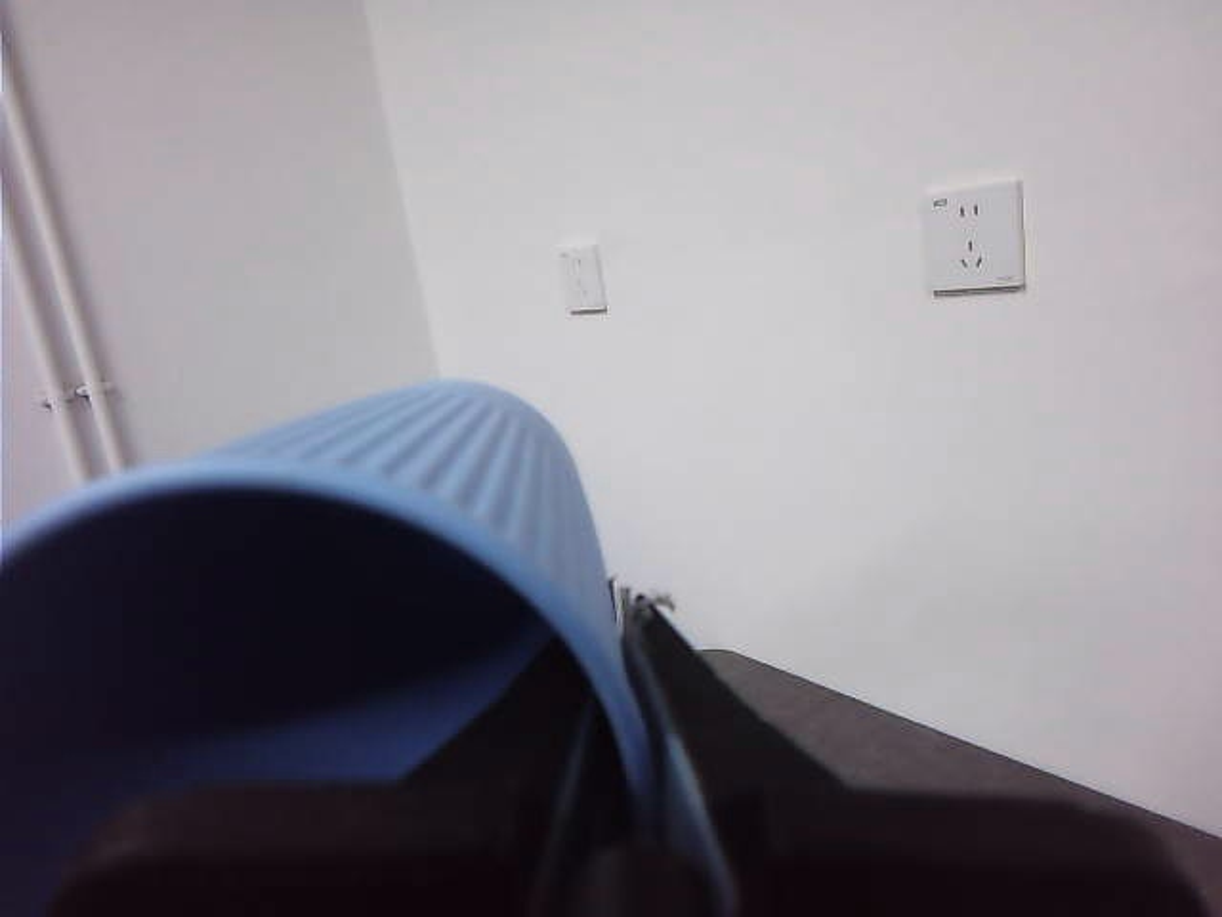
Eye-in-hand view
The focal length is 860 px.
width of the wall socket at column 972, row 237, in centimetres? 8.1
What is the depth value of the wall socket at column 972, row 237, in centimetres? 73.2
